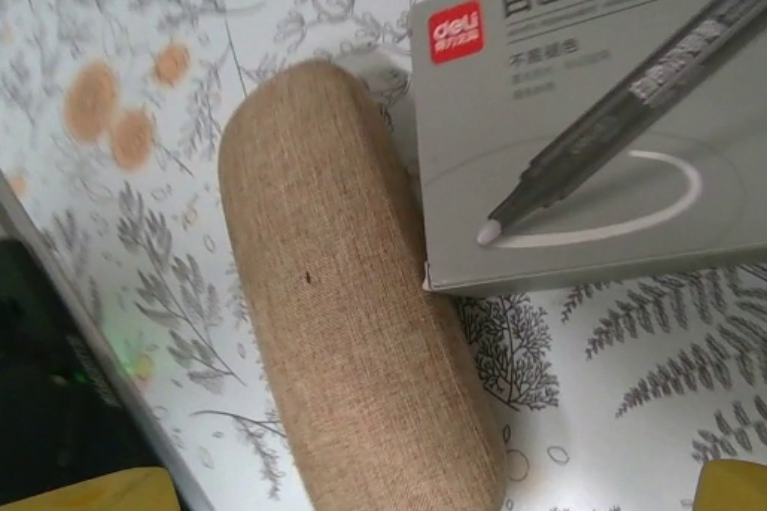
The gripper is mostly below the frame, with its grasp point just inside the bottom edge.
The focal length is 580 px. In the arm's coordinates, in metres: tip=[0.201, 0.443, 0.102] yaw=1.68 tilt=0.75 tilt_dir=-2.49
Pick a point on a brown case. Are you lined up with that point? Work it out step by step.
Brown case: pixel (350, 316)
Spot straight below the gripper: (559, 439)
Gap right in the picture ≈ -0.047 m
Gap up in the picture ≈ 0.035 m
Picture right, in the arm's axes = (cos(yaw), sin(yaw)) = (cos(1.68), sin(1.68)) = (-0.109, 0.994)
Picture up, in the arm's axes = (-sin(yaw), cos(yaw)) = (-0.994, -0.109)
Move = gap right × picture right + gap up × picture up = -0.047 × (-0.109, 0.994) + 0.035 × (-0.994, -0.109) = (-0.030, -0.051) m
Target = tip + move = (0.201, 0.443) + (-0.030, -0.051) = (0.171, 0.392) m
Length of the move = √((-0.030)² + (-0.051)²) = 0.059 m
Lined up (within 0.02 m)? 0.059 ≥ 0.02, so no
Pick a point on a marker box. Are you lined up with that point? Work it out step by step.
Marker box: pixel (663, 106)
Spot straight below the gripper: (559, 439)
Gap right in the picture ≈ 0.037 m
Gap up in the picture ≈ 0.079 m
Picture right, in the arm's axes = (cos(yaw), sin(yaw)) = (cos(1.68), sin(1.68)) = (-0.109, 0.994)
Picture up, in the arm's axes = (-sin(yaw), cos(yaw)) = (-0.994, -0.109)
Move = gap right × picture right + gap up × picture up = 0.037 × (-0.109, 0.994) + 0.079 × (-0.994, -0.109) = (-0.083, 0.028) m
Target = tip + move = (0.201, 0.443) + (-0.083, 0.028) = (0.118, 0.471) m
Length of the move = √((-0.083)² + 0.028²) = 0.088 m
Lined up (within 0.02 m)? 0.088 ≥ 0.02, so no
